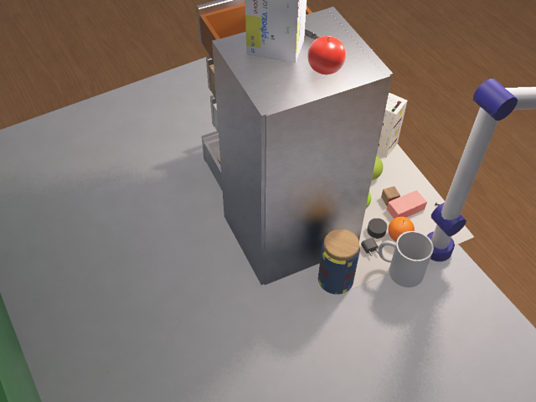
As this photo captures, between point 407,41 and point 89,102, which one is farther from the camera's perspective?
point 407,41

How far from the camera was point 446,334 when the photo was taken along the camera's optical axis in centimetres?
148.0

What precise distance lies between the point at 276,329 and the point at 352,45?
63.8cm

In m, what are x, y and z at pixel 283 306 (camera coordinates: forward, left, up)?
(1.520, -0.035, -0.242)

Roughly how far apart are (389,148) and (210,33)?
66.7cm

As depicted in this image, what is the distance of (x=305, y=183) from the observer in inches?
52.22

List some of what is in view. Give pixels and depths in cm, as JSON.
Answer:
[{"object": "block", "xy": [406, 205], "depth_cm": 166.7}, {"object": "cap", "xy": [377, 228], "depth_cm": 163.4}]

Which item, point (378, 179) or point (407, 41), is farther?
point (407, 41)

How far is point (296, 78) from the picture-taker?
3.909 feet

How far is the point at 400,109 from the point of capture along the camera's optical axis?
170.0 centimetres

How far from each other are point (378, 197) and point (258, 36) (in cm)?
67.4

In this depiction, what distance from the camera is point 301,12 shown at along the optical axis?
1.169 m

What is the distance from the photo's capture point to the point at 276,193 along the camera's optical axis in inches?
51.44

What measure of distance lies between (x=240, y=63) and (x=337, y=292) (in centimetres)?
59.4

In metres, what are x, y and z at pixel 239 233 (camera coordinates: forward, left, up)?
(1.578, 0.066, -0.076)

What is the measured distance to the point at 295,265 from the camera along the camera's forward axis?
1551mm

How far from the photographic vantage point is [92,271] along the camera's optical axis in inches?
61.99
